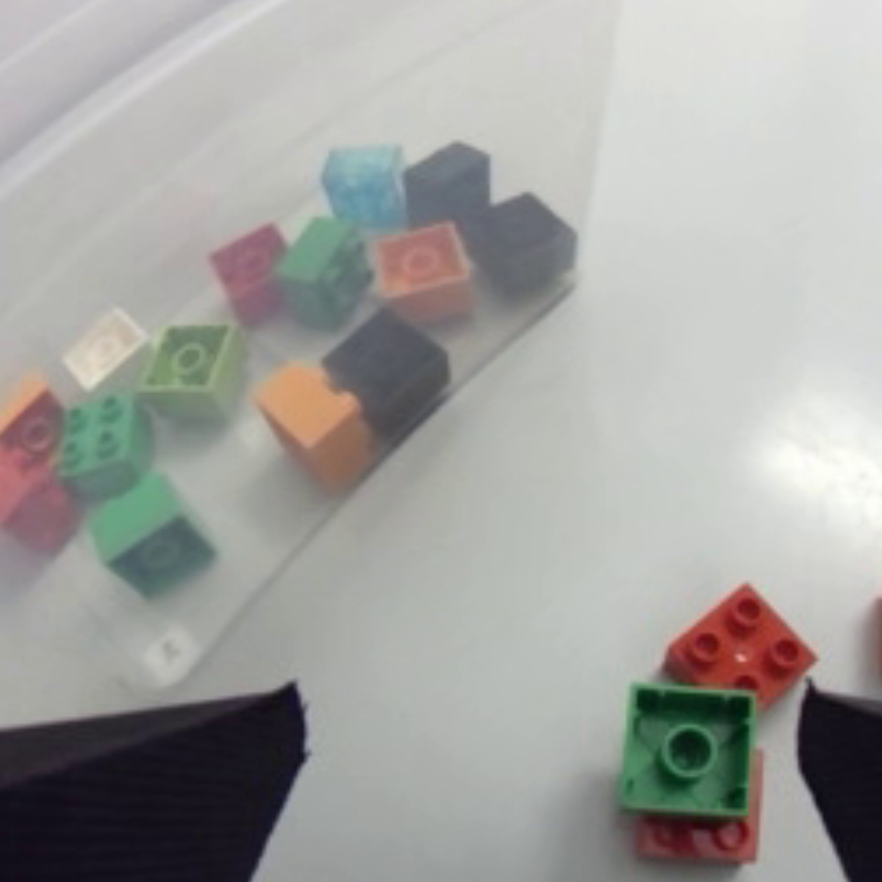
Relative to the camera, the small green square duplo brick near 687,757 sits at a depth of 19.7 cm.
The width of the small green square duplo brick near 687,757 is 3.3 cm.
